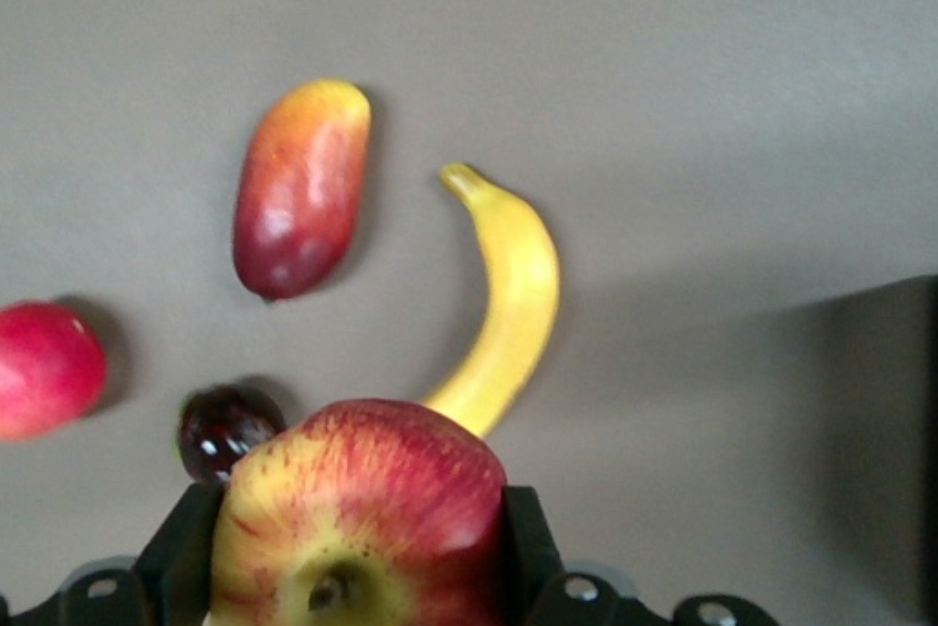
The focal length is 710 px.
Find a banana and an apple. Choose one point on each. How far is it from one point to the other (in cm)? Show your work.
Banana: pixel (518, 251), depth ≈ 37.4 cm
Apple: pixel (355, 550), depth ≈ 13.5 cm
Difference in the image plane ≈ 9.4 cm
Depth difference = 37.4 - 13.5 = 23.9 cm
Straight-line distance = sqrt(difference in the image plane^2 + depth difference^2) = sqrt(9.4^2 + 23.9^2) = 25.7 cm
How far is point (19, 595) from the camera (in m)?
0.449
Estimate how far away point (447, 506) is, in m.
0.136
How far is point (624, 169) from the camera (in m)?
0.400
